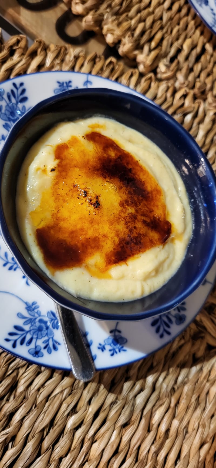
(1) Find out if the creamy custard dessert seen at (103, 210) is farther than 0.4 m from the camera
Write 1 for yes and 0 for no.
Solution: 0
